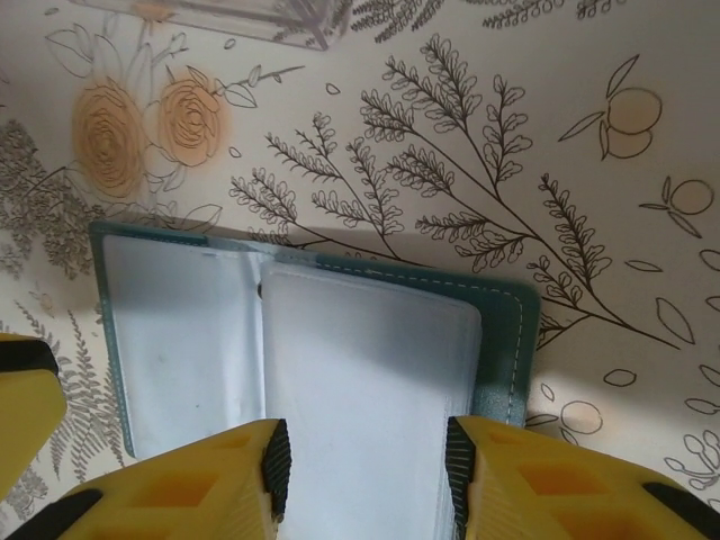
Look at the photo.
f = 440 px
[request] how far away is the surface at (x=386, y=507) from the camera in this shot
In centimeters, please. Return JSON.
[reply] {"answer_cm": 13.3}
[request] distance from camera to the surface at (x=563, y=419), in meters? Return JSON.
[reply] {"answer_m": 0.107}
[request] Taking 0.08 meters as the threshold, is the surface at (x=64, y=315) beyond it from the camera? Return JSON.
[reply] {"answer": true}
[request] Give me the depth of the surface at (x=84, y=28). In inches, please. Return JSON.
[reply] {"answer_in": 5.8}
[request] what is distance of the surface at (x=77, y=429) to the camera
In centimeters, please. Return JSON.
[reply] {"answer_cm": 21.5}
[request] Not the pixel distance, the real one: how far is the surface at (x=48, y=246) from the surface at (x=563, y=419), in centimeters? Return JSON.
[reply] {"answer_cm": 20.7}
